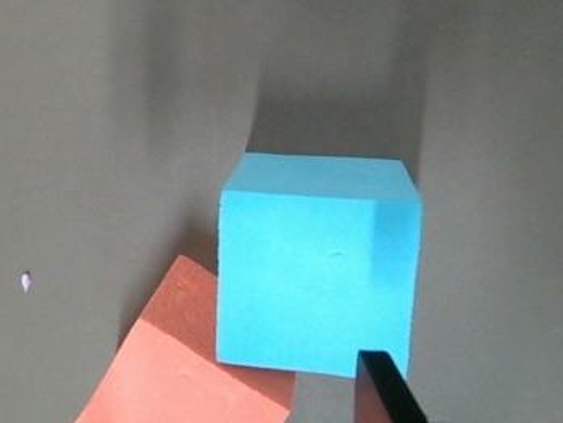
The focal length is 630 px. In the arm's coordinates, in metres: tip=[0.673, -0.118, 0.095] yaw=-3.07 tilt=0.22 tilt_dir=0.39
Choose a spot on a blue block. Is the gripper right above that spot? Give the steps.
Blue block: pixel (320, 244)
Where the gripper would land: (206, 315)
Offset right in the picture ≈ 0.037 m
Offset up in the picture ≈ 0.026 m
Picture right, in the arm's axes = (cos(yaw), sin(yaw)) = (cos(-3.07), sin(-3.07)) = (-0.997, -0.072)
Picture up, in the arm's axes = (-sin(yaw), cos(yaw)) = (0.072, -0.997)
Move = offset right * picture right + offset up * picture up = 0.037 * (-0.997, -0.072) + 0.026 * (0.072, -0.997) = (-0.035, -0.029) m
Target = tip + move = (0.673, -0.118) + (-0.035, -0.029) = (0.638, -0.147) m
Length of the move = sqrt((-0.035)^2 + (-0.029)^2) = 0.045 m
Lined up (within 0.02 m)? 0.045 >= 0.02, so no
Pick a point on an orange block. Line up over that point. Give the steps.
Orange block: pixel (176, 422)
Where the gripper would land: (206, 315)
Offset right in the picture ≈ -0.012 m
Offset up in the picture ≈ -0.040 m
Picture right, in the arm's axes = (cos(yaw), sin(yaw)) = (cos(-3.07), sin(-3.07)) = (-0.997, -0.072)
Picture up, in the arm's axes = (-sin(yaw), cos(yaw)) = (0.072, -0.997)
Move = offset right * picture right + offset up * picture up = -0.012 * (-0.997, -0.072) + (-0.040) * (0.072, -0.997) = (0.009, 0.041) m
Target = tip + move = (0.673, -0.118) + (0.009, 0.041) = (0.682, -0.077) m
Length of the move = sqrt(0.009^2 + 0.041^2) = 0.042 m
Lined up already (within 0.02 m)? 0.042 >= 0.02, so no
